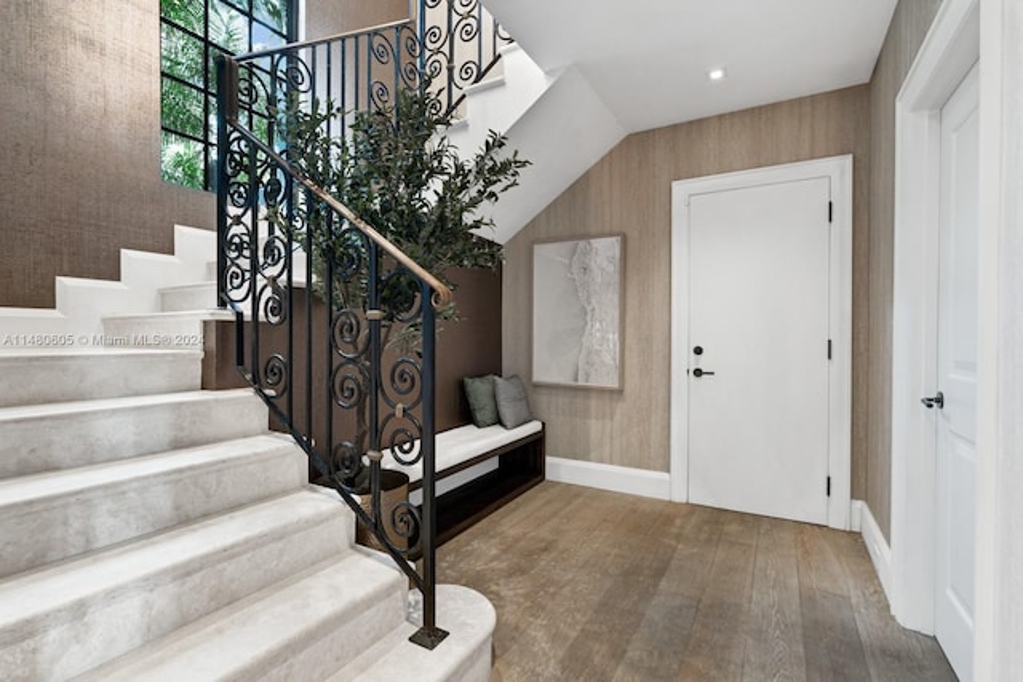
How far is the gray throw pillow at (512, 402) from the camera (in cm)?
362.9
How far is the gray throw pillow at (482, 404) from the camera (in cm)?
354.1
